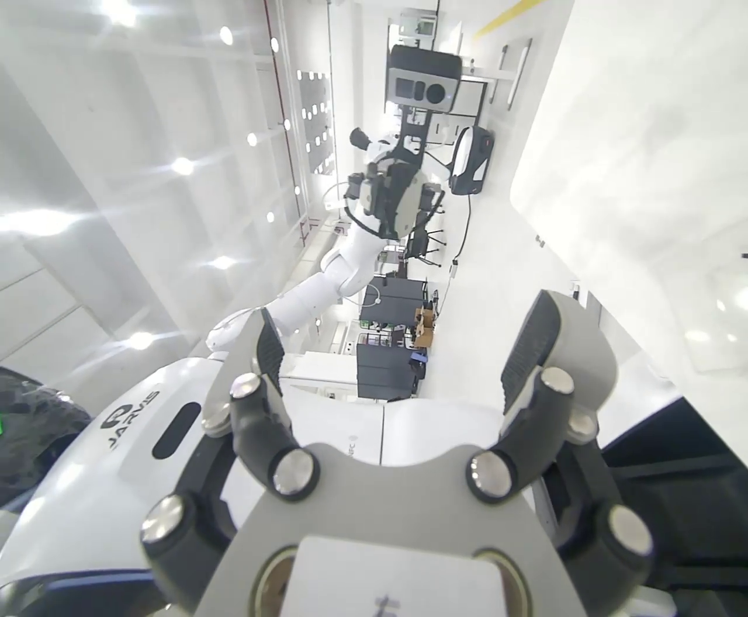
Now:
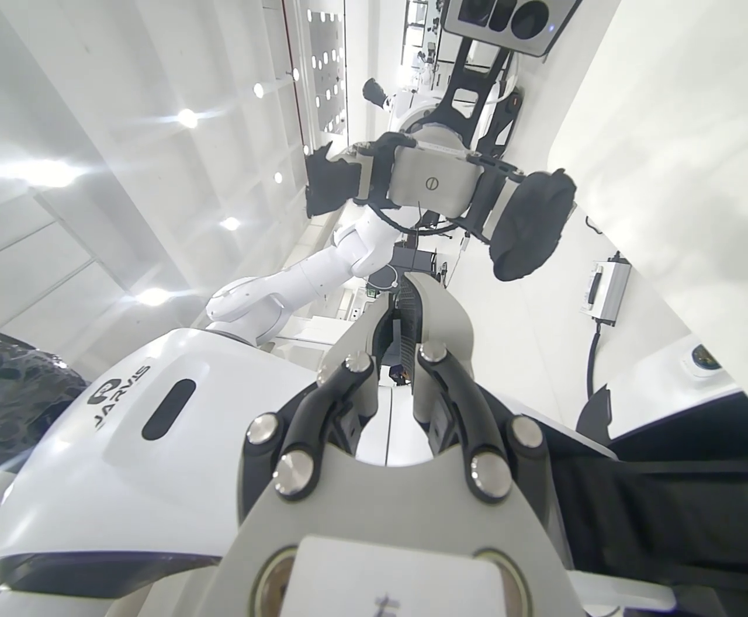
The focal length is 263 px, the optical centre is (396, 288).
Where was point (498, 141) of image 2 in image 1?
[475, 177]
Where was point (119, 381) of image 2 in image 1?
[131, 406]
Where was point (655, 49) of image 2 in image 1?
[576, 110]
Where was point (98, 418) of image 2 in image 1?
[112, 440]
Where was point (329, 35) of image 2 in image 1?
[318, 90]
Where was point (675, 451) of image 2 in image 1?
[659, 454]
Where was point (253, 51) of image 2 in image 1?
[247, 107]
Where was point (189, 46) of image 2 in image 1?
[187, 103]
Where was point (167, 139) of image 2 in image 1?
[162, 186]
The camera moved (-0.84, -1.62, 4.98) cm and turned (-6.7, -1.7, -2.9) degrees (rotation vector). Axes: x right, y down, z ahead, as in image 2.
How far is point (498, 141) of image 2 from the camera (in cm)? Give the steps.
Same point in image 1: (475, 177)
Lens distortion: small
Corrected for the turn = (475, 177) rotated by (6.7, 1.7, 2.9) degrees = (495, 142)
Parallax in x = 495 − 498 = -3 px, too small to triangulate
Estimated depth ≈ 266.9 cm
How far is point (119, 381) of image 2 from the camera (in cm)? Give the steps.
Same point in image 1: (131, 406)
Lens distortion: small
Corrected for the turn = (131, 406) rotated by (6.7, 1.7, 2.9) degrees = (152, 356)
Parallax in x = 152 − 119 = 33 px
Pixels from centre = 152 − 396 = -244 px
Depth = (focal length × move right − pixels from centre × move ahead) ÷ parallax = (263 × (-0.84) − (-244) × 4.98) ÷ 33 = (-220.92 − (-1215.12)) ÷ 33 = 994.2 ÷ 33 = 30.1 cm
